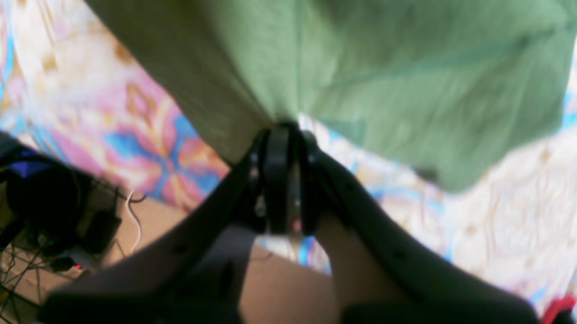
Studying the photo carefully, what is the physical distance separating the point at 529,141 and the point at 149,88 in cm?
17.4

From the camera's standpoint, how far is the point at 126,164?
11.3 centimetres

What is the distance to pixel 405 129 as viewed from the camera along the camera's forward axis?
0.112 metres

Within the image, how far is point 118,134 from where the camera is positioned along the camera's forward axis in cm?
10.8

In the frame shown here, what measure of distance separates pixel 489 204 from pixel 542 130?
0.139 ft

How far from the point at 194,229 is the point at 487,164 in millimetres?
135

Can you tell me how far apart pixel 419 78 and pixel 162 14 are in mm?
105

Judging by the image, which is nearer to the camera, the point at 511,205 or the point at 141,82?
the point at 141,82

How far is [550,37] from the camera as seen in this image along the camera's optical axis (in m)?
0.099

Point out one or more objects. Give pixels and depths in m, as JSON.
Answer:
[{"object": "patterned table", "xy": [157, 149], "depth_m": 0.111}, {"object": "t-shirt", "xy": [382, 68], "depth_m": 0.103}]

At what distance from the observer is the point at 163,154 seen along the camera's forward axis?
0.112 m

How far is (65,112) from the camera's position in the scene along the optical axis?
0.337ft

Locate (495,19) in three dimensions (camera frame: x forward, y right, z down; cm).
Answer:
(9.6, 8.1, -5.6)

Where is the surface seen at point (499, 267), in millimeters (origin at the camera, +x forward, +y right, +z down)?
(149, 129, 64)

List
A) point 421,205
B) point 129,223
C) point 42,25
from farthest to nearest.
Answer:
point 129,223
point 421,205
point 42,25

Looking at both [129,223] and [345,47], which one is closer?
[345,47]

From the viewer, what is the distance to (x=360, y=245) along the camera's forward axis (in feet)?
0.206

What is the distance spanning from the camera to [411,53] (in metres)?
0.101
